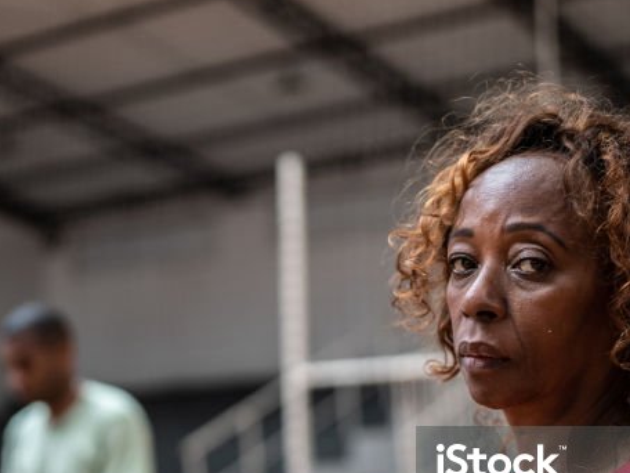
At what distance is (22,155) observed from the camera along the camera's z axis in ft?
47.1

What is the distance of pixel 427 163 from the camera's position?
1134mm

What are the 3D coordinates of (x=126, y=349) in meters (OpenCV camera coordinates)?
(-2.45, 1.46, 15.80)

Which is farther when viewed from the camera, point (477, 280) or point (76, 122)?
point (76, 122)

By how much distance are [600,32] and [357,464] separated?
4.49 meters

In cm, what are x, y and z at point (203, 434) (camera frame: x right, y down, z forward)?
(-116, 207, 1270)

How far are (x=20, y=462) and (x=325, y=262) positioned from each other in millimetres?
10532

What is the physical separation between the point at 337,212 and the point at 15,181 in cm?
419

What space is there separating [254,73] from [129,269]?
448cm

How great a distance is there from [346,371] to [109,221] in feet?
31.5

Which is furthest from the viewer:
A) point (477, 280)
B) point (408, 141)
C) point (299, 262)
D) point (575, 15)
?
point (408, 141)

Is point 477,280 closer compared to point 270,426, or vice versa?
point 477,280

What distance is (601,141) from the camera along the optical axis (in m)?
0.94

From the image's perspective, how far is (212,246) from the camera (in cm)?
1546

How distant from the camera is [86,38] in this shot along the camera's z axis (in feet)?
37.8

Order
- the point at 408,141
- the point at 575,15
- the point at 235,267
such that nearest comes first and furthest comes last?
the point at 575,15 → the point at 408,141 → the point at 235,267

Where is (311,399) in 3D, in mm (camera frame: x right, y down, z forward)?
(-39, 1820, 13677)

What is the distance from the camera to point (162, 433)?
13.9 meters

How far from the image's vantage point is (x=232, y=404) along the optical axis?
14172mm

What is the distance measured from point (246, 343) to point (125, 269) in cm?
197

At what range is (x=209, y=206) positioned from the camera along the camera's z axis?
15452 mm

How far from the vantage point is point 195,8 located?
11.0 m
